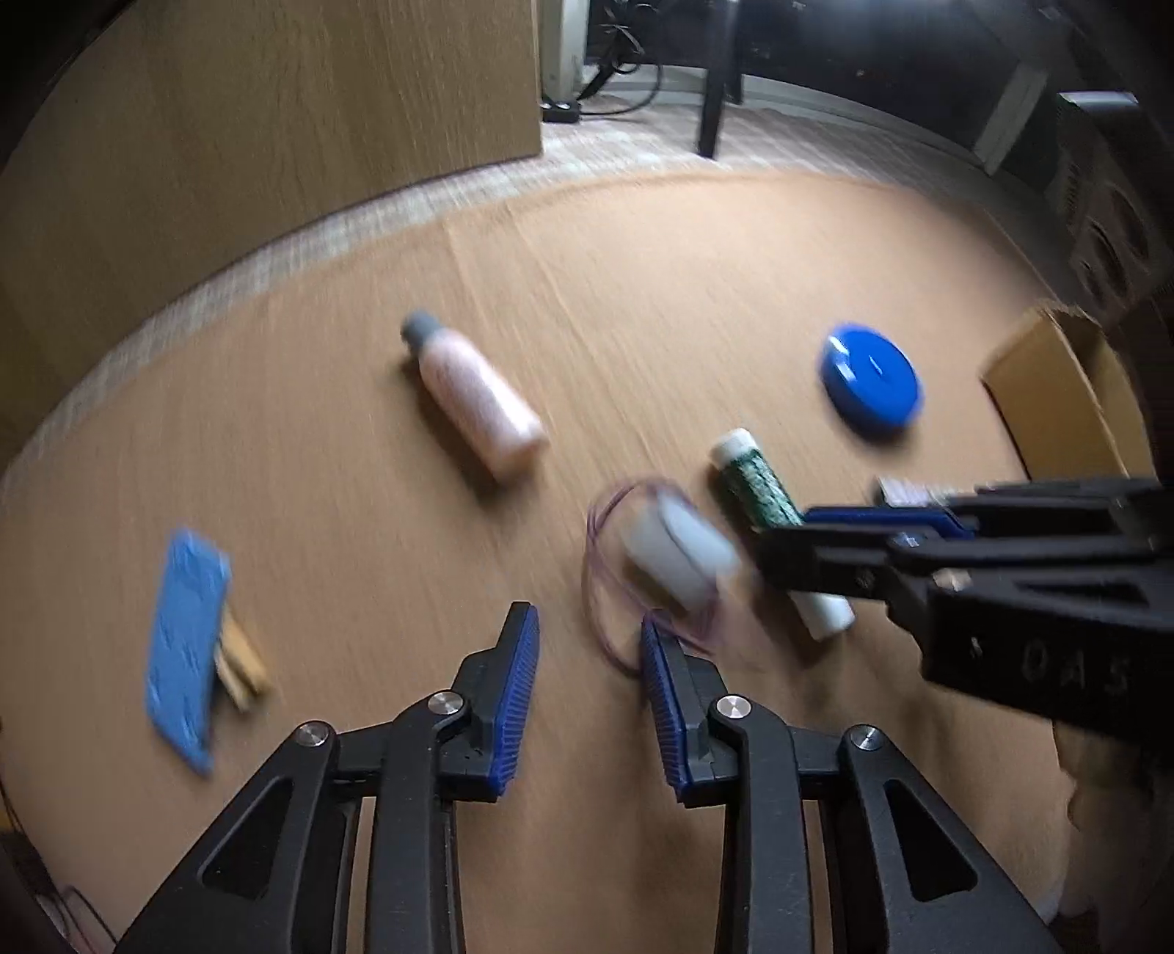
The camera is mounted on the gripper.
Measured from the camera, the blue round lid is 143 mm away.
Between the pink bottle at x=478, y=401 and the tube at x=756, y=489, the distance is 83 mm.
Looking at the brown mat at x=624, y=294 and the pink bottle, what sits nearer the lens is the pink bottle.
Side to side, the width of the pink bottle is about 20 mm.
